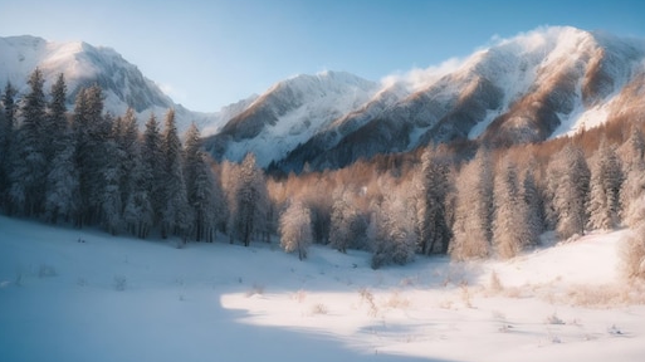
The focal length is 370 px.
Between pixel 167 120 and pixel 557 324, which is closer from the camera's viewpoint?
pixel 557 324

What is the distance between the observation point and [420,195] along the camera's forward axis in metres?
58.6

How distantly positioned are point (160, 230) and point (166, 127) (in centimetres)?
1340

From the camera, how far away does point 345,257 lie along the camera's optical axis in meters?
57.0

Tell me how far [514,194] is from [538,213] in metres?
10.8

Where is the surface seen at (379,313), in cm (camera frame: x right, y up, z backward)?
(180, -419, -1149)

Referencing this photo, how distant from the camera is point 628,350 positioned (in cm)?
696

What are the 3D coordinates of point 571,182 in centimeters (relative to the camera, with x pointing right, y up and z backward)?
(3306, -28, -4772)

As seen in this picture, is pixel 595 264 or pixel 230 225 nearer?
pixel 595 264

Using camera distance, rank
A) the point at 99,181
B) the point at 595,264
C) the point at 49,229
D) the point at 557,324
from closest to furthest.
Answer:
the point at 557,324, the point at 595,264, the point at 49,229, the point at 99,181

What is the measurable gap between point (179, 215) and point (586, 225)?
5136 centimetres

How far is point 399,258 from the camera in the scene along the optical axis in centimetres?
5070

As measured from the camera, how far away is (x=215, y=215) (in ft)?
168

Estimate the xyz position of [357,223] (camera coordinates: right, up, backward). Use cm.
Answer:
(657, -777, -6744)

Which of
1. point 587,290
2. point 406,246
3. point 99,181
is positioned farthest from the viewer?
point 406,246

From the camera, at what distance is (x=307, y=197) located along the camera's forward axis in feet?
258

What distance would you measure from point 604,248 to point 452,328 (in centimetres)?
3334

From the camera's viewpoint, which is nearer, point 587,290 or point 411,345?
point 411,345

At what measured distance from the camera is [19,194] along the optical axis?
125ft

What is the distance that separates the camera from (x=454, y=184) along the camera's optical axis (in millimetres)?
65093

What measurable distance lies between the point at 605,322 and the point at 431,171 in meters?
49.5

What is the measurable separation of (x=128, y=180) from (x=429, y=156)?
140 ft

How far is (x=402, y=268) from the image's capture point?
49.1 meters
